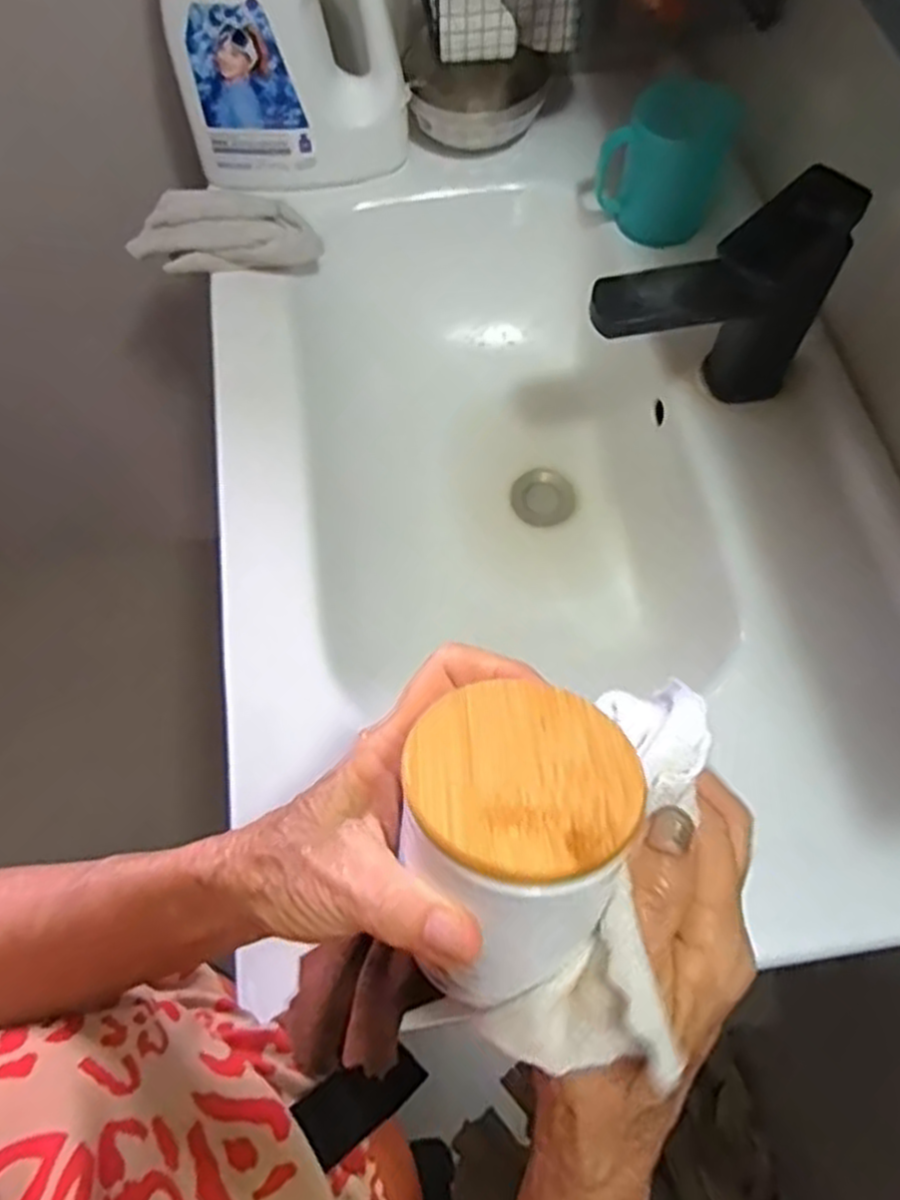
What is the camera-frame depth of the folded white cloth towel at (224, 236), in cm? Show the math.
Edges: (126, 244), (323, 244)
Physical size across the view ≈ 16.8 cm
Apparent size = 323 - 126 = 197 px
Focal length ≈ 790 px
Distance = focal length · physical size / apparent size = 790 · 16.8 / 197 = 67.4 cm
